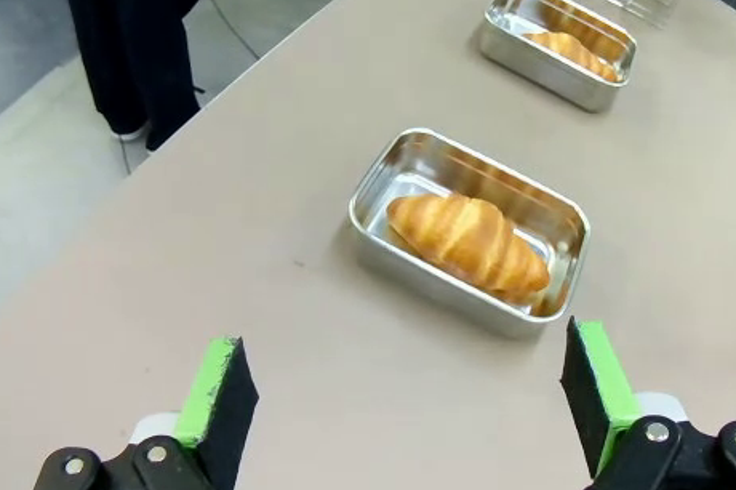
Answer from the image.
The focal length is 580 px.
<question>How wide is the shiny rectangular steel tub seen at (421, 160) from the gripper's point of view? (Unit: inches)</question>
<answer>Around 4.9 inches</answer>
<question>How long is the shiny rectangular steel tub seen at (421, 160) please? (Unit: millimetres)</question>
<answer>Around 189 millimetres</answer>
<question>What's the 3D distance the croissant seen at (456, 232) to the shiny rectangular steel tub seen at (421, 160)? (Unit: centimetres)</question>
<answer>Around 8.0 centimetres</answer>
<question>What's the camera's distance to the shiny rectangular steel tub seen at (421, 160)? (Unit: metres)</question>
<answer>Around 0.505 metres</answer>
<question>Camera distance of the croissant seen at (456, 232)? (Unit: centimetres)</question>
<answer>Around 45.7 centimetres</answer>
